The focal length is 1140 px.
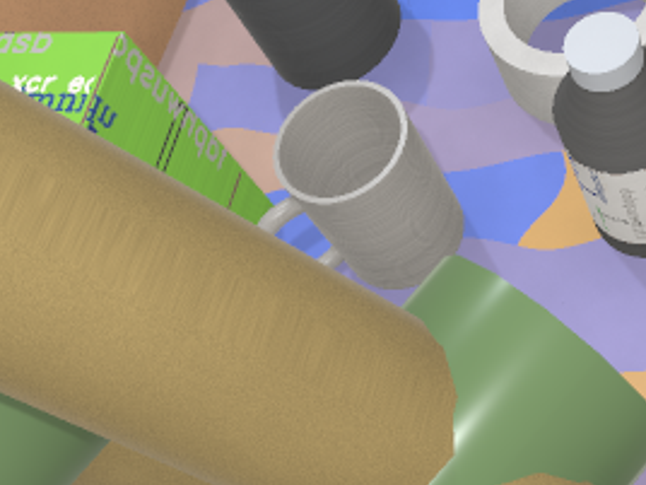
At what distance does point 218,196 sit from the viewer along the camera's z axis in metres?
0.587

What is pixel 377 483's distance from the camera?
36.7 cm

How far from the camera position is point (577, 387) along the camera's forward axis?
377mm

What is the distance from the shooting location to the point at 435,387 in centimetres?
37.5

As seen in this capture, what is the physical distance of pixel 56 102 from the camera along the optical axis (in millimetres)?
504

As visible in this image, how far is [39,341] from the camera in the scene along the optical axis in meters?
0.317
